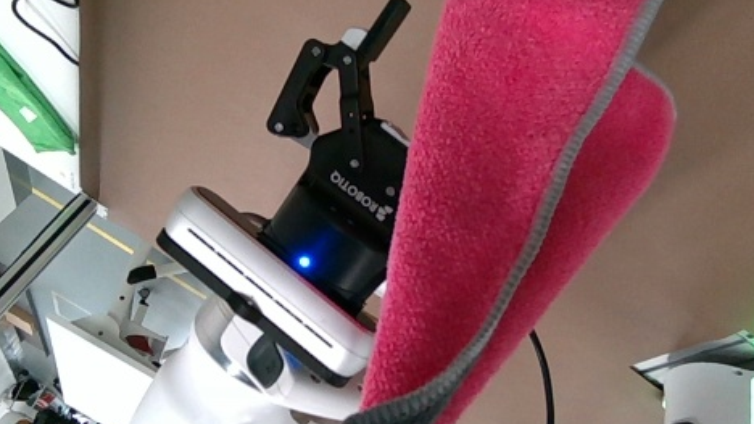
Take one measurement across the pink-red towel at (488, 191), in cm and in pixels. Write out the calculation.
Physical span ~ 6.9 cm
Edge pixels: (407, 173), (616, 222)
Apparent span = sqrt((616 - 407)**2 + (222 - 173)**2) = 215 px
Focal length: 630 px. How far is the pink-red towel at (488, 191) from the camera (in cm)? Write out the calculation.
Depth = focal length * physical span / apparent span = 630 * 6.9 / 215 = 20.2 cm
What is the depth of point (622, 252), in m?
0.773
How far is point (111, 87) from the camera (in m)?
0.987
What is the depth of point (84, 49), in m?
0.938
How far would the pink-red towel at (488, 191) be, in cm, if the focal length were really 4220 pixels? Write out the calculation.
Depth = focal length * physical span / apparent span = 4220 * 6.9 / 215 = 135.4 cm
